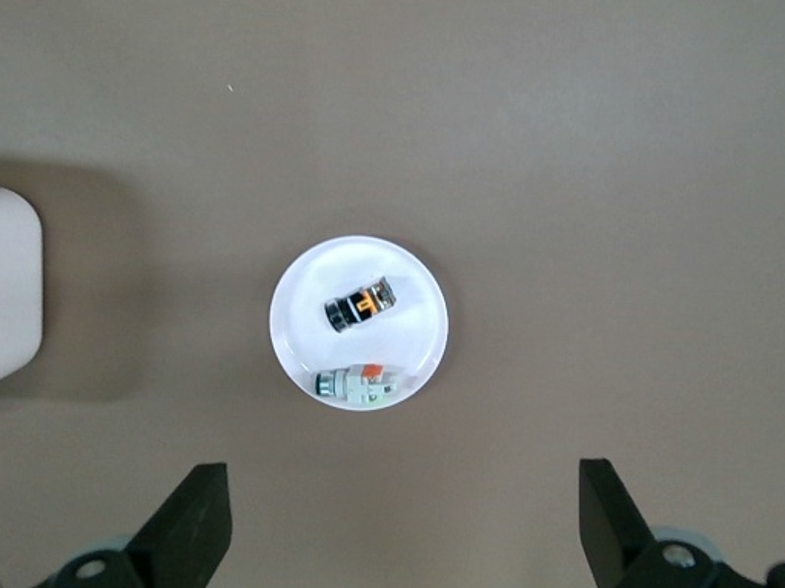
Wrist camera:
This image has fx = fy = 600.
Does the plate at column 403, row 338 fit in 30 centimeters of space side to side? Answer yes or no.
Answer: yes
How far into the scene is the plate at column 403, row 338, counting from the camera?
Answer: 25 inches
